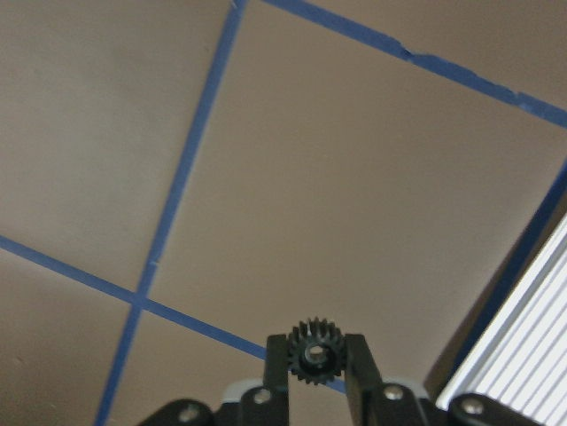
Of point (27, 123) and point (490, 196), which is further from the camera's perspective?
point (27, 123)

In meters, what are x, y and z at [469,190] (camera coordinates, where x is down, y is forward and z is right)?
(-0.015, 0.280, 0.125)

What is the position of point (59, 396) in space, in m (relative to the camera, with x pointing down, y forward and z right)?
(0.158, 0.353, -0.194)

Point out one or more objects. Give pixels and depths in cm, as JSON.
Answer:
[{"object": "ribbed pale tray", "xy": [524, 344], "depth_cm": 29.7}, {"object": "small black toothed bearing gear", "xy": [311, 358], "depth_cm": 14.4}]

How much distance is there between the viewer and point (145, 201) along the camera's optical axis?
0.306 m

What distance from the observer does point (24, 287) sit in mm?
333

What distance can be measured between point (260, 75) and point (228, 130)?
43mm

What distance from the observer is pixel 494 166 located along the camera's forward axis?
275mm

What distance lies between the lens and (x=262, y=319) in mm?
317

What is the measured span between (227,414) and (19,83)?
0.980ft

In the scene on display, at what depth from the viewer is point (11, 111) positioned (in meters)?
0.302

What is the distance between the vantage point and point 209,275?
0.314 metres

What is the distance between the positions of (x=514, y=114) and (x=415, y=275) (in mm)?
126

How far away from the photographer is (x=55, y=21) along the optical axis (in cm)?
28.4

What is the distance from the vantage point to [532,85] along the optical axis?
0.859ft

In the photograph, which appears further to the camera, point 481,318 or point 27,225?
point 27,225

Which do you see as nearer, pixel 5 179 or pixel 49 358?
pixel 5 179

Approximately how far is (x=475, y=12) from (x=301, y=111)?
124mm
